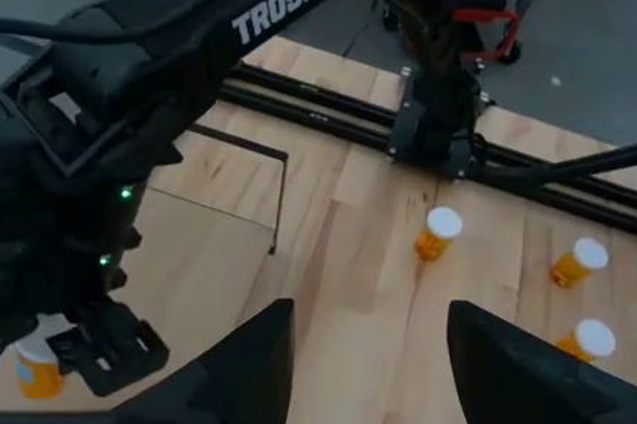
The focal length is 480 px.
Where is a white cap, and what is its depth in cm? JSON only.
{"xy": [592, 333], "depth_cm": 54.2}
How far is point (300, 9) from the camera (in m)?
0.288
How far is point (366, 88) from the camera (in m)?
0.789
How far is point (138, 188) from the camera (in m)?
0.286
